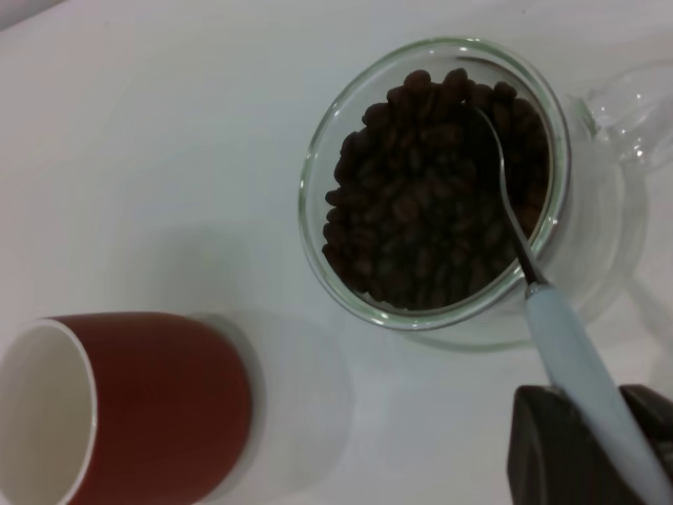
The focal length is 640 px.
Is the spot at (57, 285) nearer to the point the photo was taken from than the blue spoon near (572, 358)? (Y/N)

N.

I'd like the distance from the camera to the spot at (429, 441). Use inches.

Roughly 10 in.

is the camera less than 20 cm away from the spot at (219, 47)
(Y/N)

N.

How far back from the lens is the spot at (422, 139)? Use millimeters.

Roughly 198 mm.

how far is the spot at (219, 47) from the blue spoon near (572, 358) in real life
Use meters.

Roughly 0.30 m.

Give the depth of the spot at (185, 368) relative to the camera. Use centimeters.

Roughly 28 cm.

